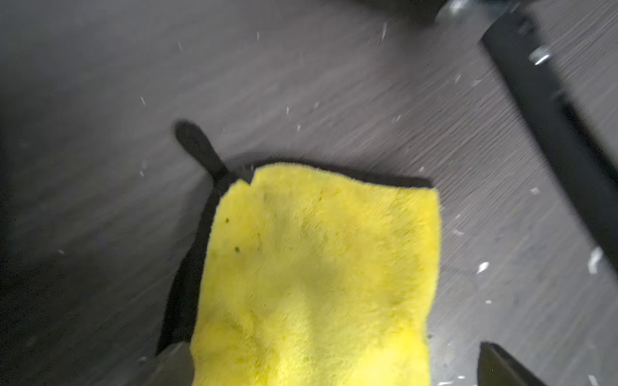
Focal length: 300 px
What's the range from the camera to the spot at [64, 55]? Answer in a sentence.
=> The range from the camera to the spot at [64, 55] is 7.8 inches.
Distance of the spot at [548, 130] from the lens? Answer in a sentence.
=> Measured from the camera, the spot at [548, 130] is 5.2 inches away.
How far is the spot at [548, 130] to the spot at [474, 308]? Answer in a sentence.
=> The spot at [474, 308] lies at a distance from the spot at [548, 130] of about 5.0 inches.
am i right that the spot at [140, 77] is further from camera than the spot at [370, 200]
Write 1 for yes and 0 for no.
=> 1
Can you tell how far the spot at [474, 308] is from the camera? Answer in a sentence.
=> Seen from the camera, the spot at [474, 308] lies at a depth of 8.0 inches.
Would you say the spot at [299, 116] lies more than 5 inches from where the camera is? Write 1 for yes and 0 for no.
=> 1
